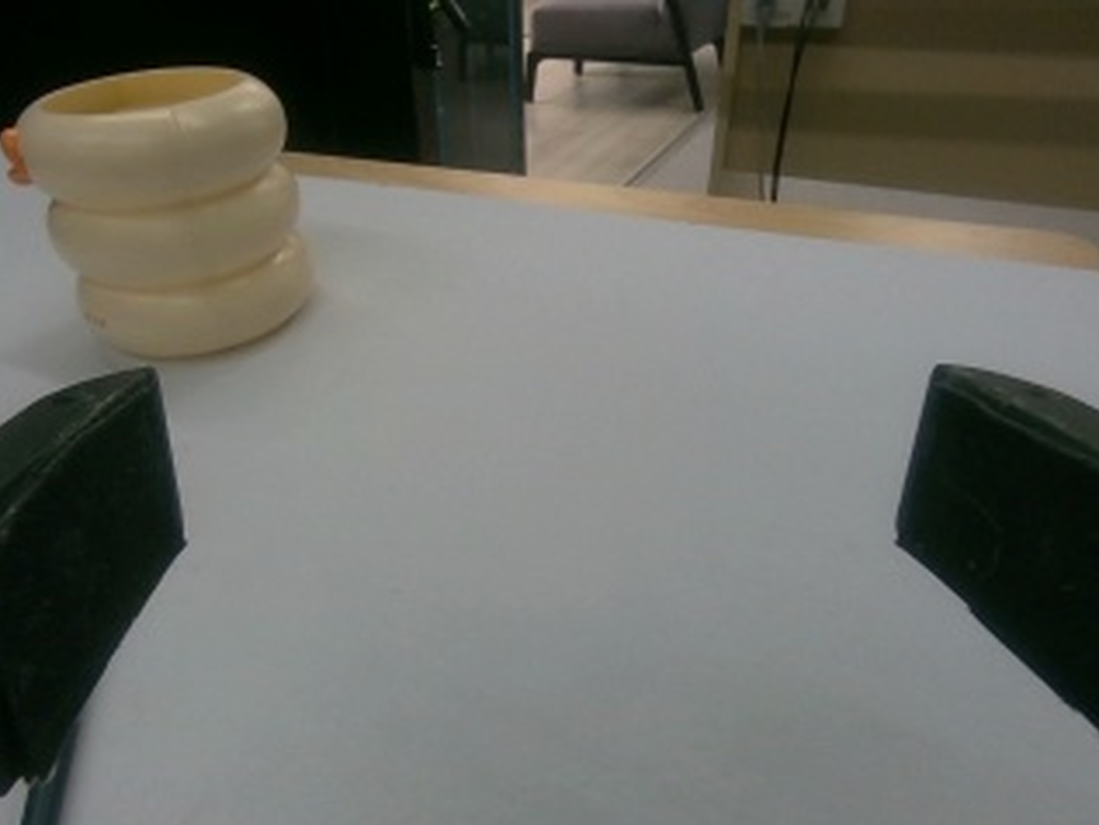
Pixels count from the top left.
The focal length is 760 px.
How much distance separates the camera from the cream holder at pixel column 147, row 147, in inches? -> Roughly 10.6 in
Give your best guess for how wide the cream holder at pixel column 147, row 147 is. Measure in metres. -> Roughly 0.101 m
